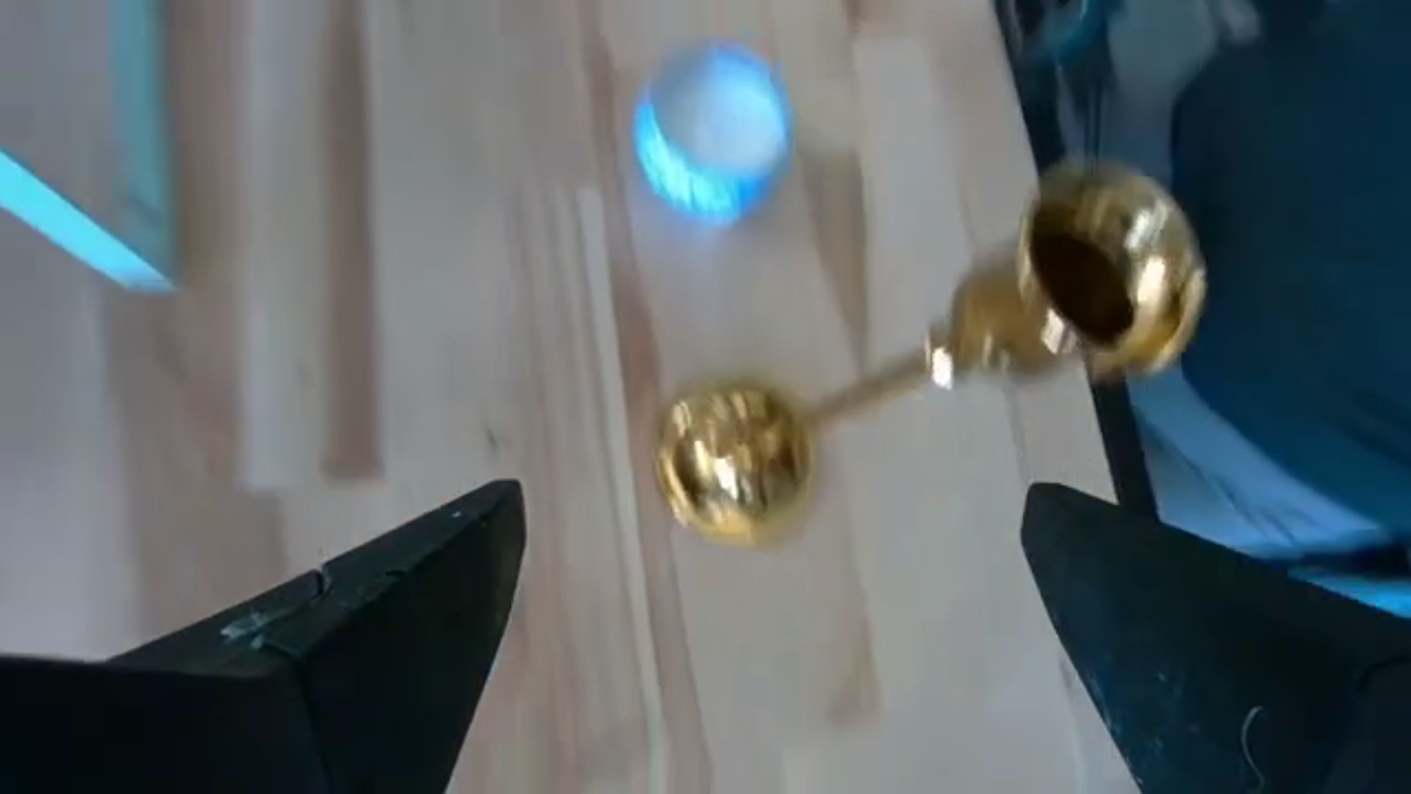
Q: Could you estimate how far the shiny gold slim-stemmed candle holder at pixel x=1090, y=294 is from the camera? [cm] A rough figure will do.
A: 11 cm
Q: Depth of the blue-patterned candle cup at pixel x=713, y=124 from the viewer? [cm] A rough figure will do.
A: 29 cm
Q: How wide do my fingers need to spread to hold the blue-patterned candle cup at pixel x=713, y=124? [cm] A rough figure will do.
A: 6 cm
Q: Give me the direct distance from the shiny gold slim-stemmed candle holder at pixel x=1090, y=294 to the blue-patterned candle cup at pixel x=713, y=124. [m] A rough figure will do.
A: 0.21 m
